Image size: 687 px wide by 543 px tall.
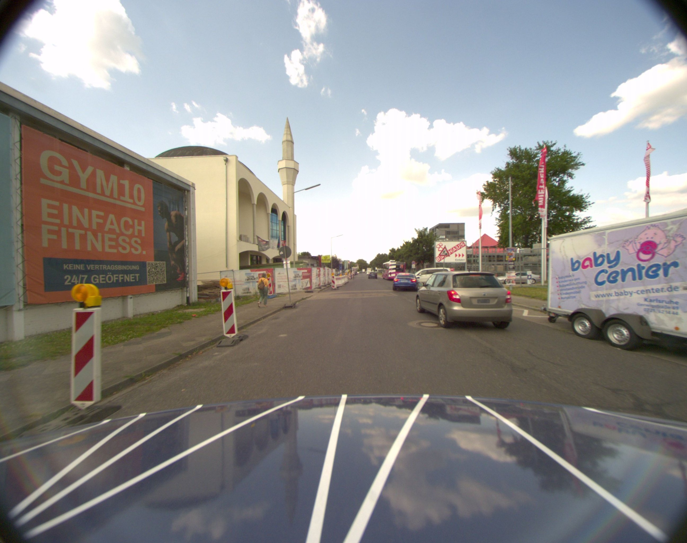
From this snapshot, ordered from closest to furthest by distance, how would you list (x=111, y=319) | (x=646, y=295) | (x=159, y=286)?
1. (x=646, y=295)
2. (x=111, y=319)
3. (x=159, y=286)

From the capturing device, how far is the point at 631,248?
15.6 ft

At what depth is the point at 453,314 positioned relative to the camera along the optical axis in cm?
548

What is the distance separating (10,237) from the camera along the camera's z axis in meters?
7.57

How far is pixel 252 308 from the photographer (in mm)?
11391

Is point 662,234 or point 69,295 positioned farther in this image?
point 69,295

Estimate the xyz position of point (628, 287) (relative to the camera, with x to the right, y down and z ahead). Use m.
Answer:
(5.64, 0.25, 4.81)

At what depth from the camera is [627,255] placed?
191 inches

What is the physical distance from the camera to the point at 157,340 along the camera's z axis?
6241 millimetres

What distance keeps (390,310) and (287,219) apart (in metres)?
31.0

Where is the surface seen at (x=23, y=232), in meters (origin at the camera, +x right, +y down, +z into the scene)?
(-10.50, -1.35, 7.88)

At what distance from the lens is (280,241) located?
111 ft

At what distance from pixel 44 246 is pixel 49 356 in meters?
6.49

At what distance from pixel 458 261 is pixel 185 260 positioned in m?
30.6

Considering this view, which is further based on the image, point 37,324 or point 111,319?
point 111,319

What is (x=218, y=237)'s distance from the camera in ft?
68.9

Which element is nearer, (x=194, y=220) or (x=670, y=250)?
(x=670, y=250)

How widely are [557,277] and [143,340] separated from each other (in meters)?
11.0

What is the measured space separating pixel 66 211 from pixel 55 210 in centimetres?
34

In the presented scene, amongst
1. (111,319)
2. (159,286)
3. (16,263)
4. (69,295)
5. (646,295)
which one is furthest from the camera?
(159,286)

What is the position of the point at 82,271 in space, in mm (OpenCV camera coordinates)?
(-10433, -98, 9592)

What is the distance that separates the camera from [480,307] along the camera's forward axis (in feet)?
16.7

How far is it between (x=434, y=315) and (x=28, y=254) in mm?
13266
